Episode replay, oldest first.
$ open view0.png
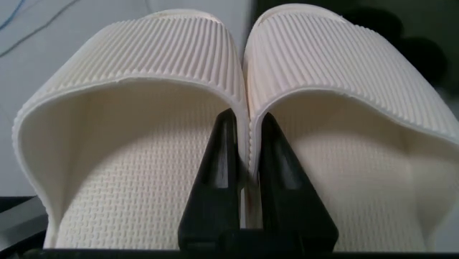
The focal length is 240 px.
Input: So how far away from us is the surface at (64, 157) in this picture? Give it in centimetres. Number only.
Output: 15.6
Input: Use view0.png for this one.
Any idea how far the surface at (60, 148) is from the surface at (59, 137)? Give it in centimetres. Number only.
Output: 0.9
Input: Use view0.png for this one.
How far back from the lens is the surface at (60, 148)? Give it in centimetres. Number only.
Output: 15.7
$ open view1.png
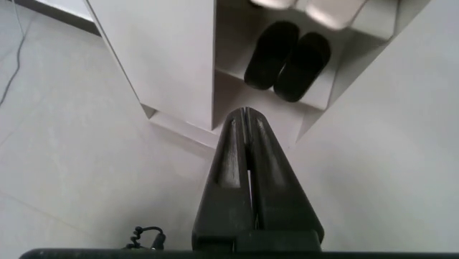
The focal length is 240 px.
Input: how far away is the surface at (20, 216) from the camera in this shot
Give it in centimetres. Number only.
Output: 83.2
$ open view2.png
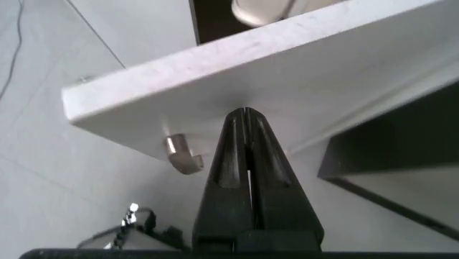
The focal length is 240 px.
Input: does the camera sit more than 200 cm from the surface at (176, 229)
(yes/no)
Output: No.
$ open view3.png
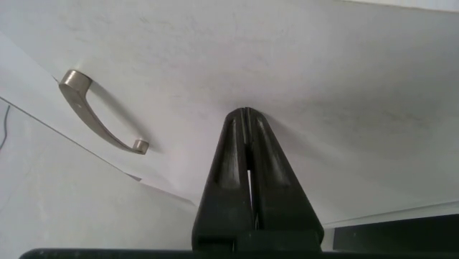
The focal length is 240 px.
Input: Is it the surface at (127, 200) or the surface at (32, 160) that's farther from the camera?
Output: surface at (32, 160)
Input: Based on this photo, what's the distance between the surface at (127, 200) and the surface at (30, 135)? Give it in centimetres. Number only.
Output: 60.2
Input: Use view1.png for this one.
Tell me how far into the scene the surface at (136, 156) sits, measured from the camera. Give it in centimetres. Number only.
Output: 91.5
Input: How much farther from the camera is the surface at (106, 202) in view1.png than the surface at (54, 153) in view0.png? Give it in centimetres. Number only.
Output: 69.3
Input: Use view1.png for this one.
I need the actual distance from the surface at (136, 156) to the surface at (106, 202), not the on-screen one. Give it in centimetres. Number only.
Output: 19.3
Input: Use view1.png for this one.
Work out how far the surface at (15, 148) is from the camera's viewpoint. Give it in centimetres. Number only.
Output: 93.9
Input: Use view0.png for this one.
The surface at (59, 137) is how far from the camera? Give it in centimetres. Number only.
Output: 15.2
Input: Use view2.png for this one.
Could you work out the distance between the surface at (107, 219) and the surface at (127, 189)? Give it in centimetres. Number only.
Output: 12.7
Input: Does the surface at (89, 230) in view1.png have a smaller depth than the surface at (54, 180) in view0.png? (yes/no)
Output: No.
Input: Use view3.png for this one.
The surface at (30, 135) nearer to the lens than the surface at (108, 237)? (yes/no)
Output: No.
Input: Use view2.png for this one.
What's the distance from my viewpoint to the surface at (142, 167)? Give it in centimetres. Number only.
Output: 89.6
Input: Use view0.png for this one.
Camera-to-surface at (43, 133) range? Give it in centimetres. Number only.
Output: 14.2
